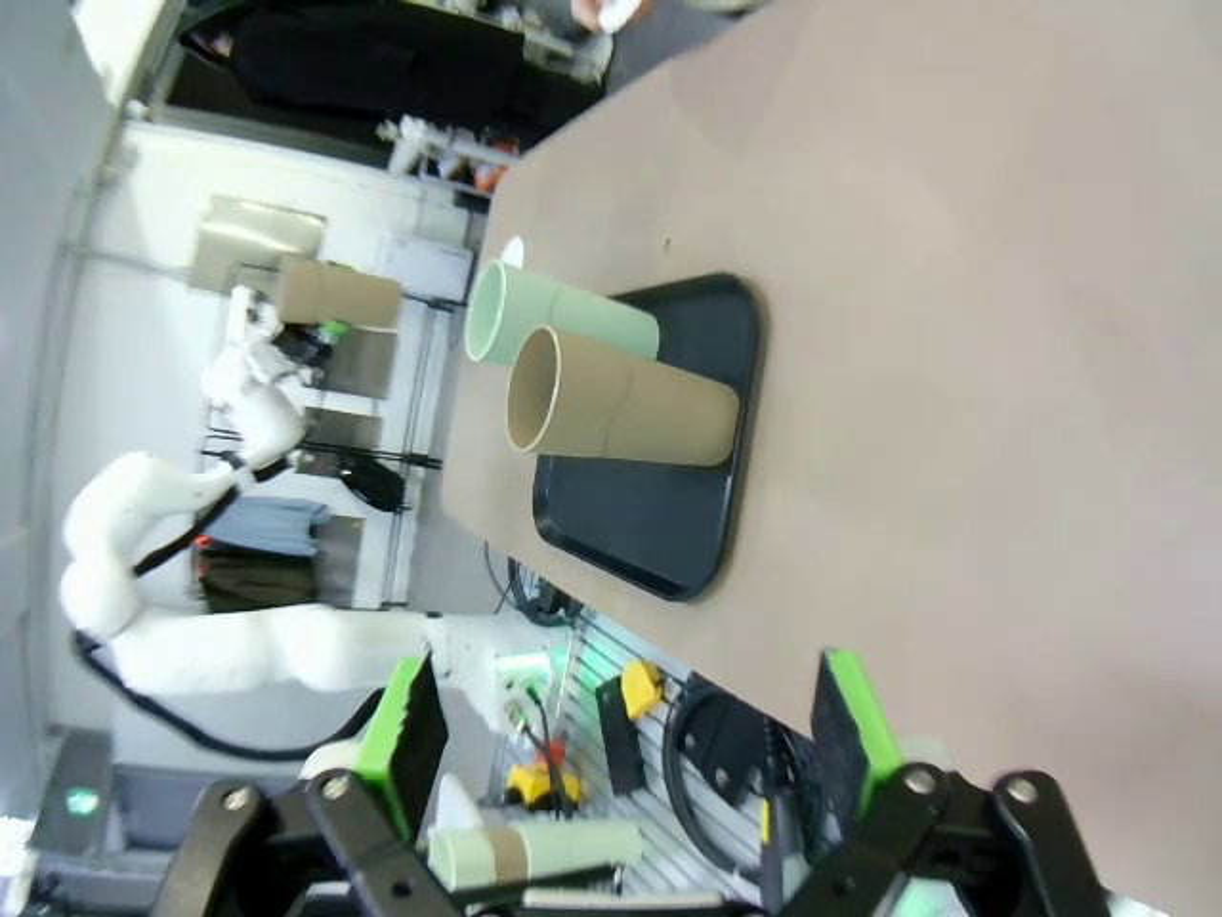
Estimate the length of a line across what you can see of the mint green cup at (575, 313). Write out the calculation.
Physical span ≈ 16.1 cm
Opposite edges: (468, 313), (648, 313)
Span in pixels = 648 − 468 = 180 px
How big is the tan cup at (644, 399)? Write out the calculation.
Physical span ≈ 16.6 cm
Opposite edges: (510, 387), (738, 409)
Span in pixels = √((738 − 510)² + (409 − 387)²) = 229 px
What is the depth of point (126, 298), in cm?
325.5
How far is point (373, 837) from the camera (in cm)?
8.7
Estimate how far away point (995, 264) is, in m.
0.334
